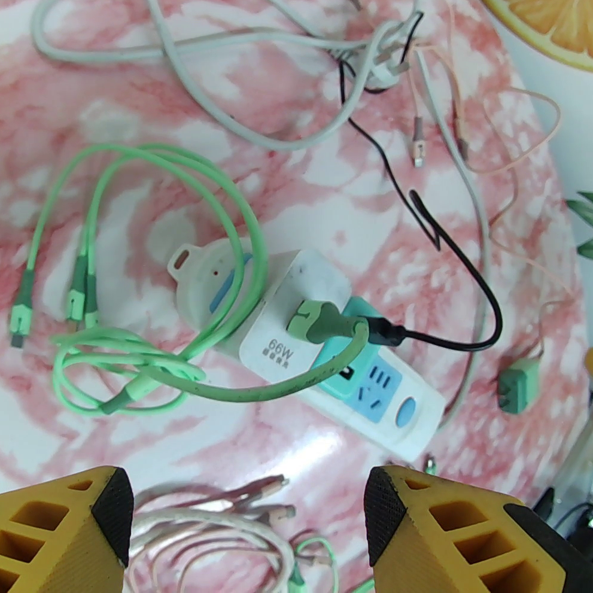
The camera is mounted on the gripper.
1. Mirror the photo across its vertical centre line. From the power strip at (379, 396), which way is the teal plug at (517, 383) now, right or left?
left
2. If a finger tracing straight across the picture must touch the teal plug before the power strip, does it start from the left or right?
right
